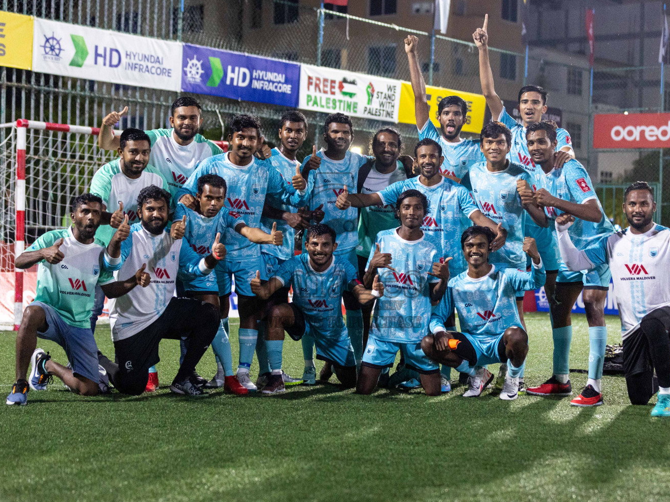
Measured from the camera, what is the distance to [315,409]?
207 inches

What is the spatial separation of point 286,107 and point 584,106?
29926 millimetres

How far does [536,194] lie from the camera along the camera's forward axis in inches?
221

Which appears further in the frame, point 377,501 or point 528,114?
point 528,114

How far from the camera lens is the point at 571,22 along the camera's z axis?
49927 millimetres

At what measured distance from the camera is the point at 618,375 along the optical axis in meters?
7.17

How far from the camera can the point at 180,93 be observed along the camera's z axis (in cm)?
1413

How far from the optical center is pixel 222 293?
634 centimetres

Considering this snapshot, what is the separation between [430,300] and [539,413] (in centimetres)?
117

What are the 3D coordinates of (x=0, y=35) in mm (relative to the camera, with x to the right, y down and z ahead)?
(-4471, -2891, 11869)

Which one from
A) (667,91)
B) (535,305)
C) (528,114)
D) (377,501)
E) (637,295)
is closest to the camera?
(377,501)

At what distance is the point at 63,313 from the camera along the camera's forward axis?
18.5ft

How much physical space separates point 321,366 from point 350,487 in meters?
4.38

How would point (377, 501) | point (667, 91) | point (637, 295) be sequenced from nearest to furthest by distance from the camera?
point (377, 501) < point (637, 295) < point (667, 91)

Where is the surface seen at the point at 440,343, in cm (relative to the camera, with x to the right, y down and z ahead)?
(69, 60, 576)

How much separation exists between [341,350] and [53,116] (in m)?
8.48

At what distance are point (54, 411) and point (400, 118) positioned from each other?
1368cm

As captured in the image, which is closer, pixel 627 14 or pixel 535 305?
pixel 535 305

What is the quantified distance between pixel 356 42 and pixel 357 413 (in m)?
27.5

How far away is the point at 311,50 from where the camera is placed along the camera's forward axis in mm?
30487

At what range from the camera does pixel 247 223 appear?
6158 mm

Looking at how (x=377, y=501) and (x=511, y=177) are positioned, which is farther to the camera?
(x=511, y=177)

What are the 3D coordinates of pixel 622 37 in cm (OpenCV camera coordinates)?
(1580, -1178, 4850)
